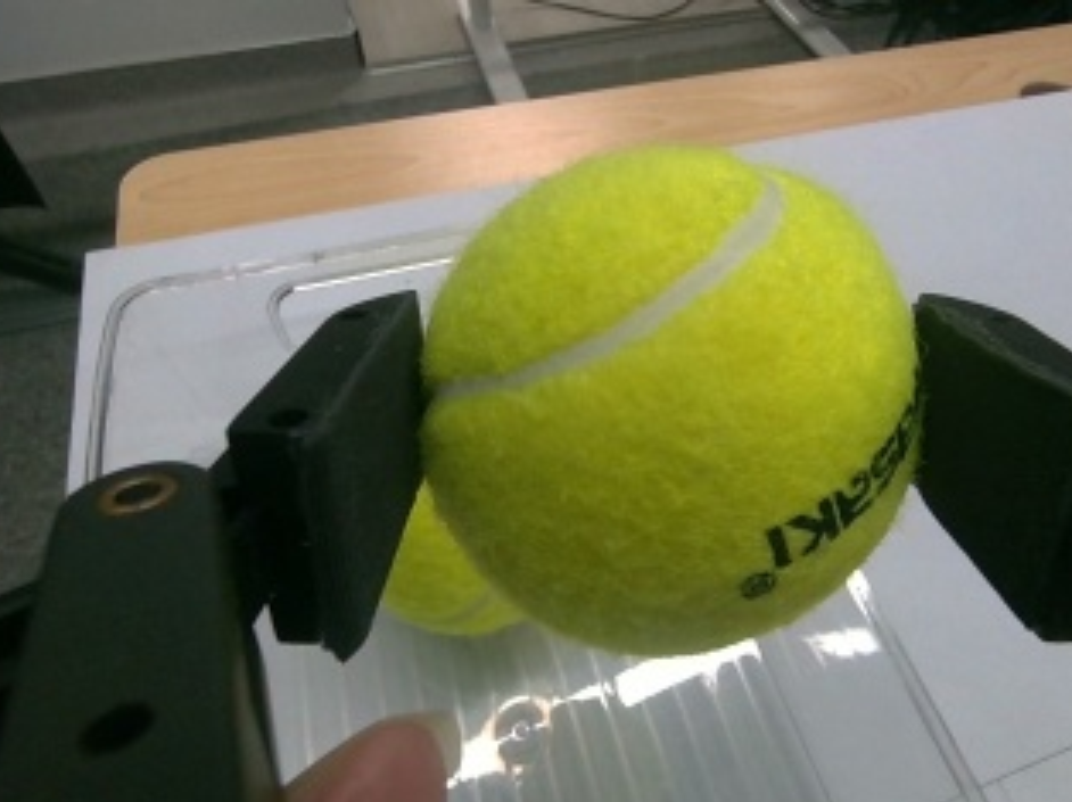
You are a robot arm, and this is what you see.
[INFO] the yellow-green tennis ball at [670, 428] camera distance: 0.068 metres.
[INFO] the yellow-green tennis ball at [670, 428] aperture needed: 0.053 metres.
